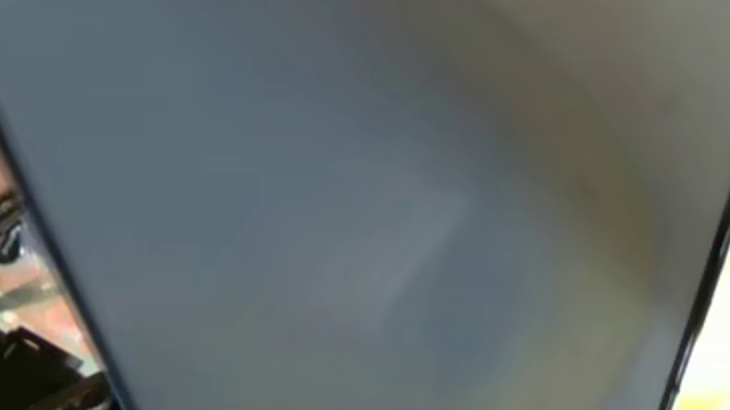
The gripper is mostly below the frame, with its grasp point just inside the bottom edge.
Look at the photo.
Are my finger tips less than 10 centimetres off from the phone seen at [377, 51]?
Yes

